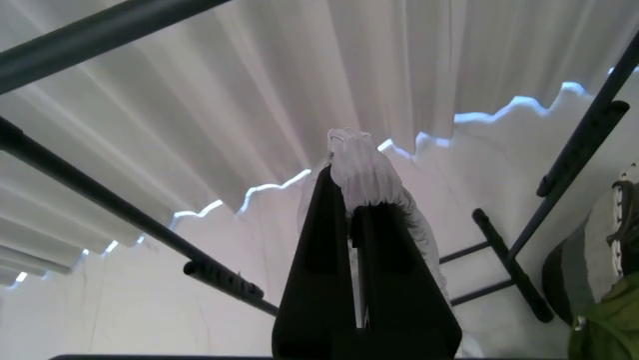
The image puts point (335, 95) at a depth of 116 centimetres.
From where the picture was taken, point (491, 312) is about 103 centimetres away.
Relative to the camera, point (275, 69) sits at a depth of 100 centimetres.
